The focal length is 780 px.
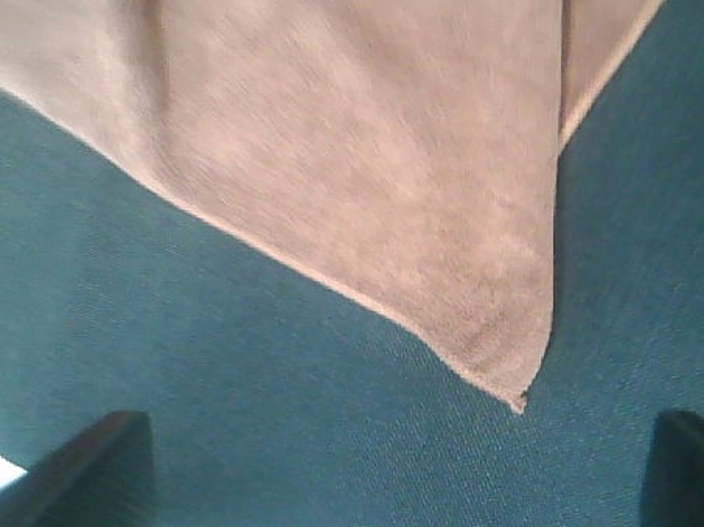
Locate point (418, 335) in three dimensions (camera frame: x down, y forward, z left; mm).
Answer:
(31, 331, -29)

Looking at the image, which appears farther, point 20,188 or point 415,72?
point 20,188

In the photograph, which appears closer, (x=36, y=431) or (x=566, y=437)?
(x=566, y=437)

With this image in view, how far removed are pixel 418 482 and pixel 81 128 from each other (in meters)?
0.215

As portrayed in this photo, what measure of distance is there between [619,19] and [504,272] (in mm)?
106

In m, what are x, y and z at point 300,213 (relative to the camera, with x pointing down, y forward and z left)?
(-0.021, 0.332, 0.022)

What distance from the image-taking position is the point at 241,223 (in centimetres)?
34.0

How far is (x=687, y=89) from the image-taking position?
0.933ft

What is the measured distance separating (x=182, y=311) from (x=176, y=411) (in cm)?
4.9

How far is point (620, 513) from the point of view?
0.327 m

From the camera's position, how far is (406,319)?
33.1 cm

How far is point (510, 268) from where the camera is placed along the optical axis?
12.38 inches

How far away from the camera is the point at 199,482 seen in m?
0.374

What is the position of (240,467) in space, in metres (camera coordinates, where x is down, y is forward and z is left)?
(0.095, 0.367, 0.052)

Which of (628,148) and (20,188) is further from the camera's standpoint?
(20,188)

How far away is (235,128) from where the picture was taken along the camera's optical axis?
33.1 cm

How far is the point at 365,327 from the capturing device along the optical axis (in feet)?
1.104

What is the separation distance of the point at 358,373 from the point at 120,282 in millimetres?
116

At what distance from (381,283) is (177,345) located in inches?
3.98

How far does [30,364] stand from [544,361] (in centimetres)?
24.1

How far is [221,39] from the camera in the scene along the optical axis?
32.4 centimetres
